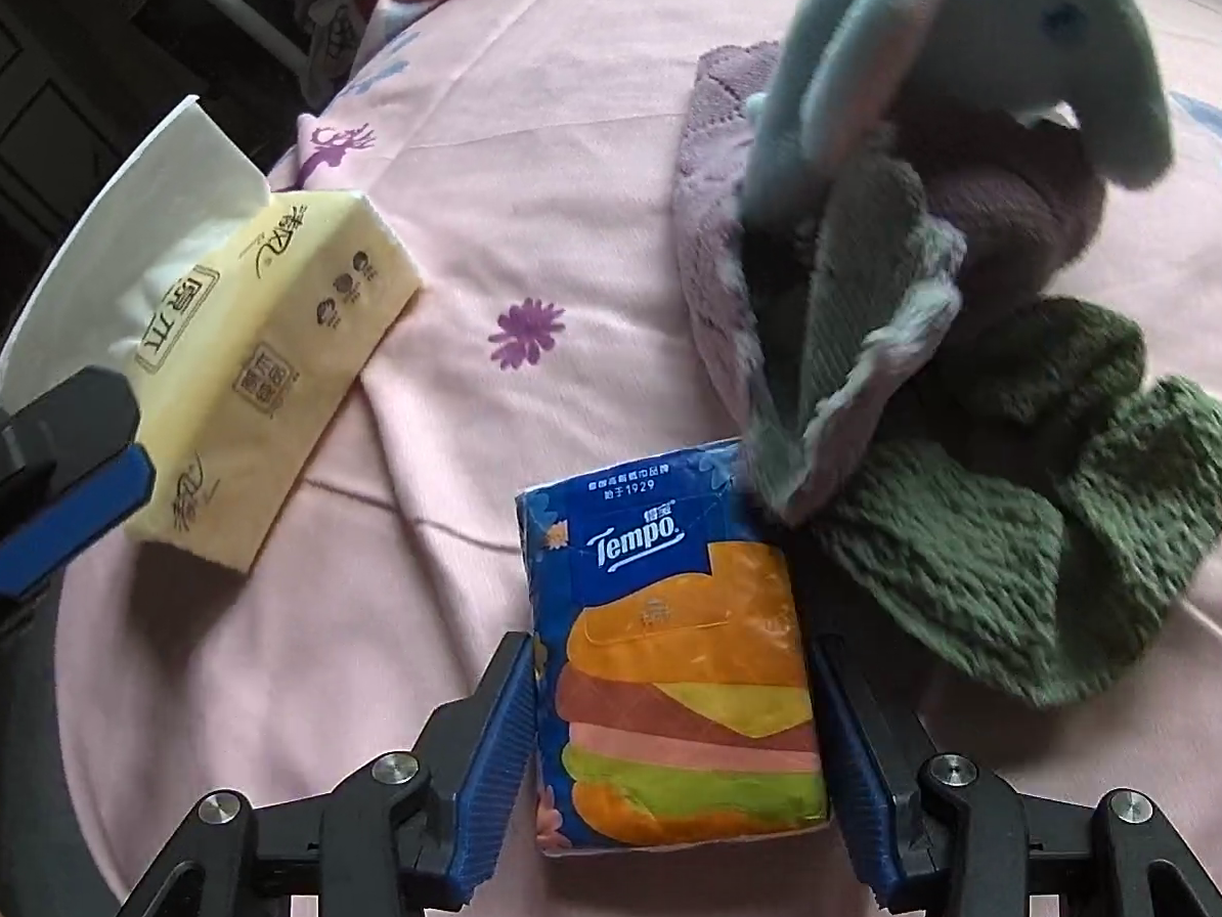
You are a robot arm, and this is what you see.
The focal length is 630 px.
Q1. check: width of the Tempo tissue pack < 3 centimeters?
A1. no

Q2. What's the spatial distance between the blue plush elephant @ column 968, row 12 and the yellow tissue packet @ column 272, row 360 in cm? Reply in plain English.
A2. About 19.0 centimeters apart.

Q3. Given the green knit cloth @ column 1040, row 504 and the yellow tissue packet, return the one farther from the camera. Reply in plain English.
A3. The yellow tissue packet is further.

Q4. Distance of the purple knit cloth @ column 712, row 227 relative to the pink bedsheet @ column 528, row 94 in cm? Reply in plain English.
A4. Roughly 17.7 centimeters.

